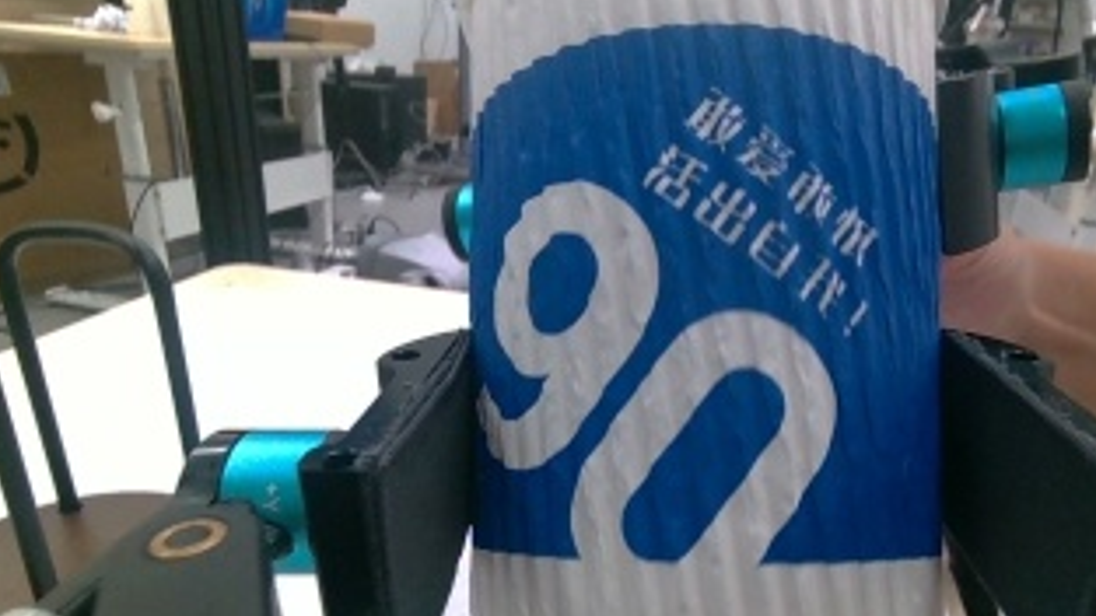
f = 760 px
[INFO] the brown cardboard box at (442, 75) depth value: 4.91 m
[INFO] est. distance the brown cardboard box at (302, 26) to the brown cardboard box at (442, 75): 2.74 m
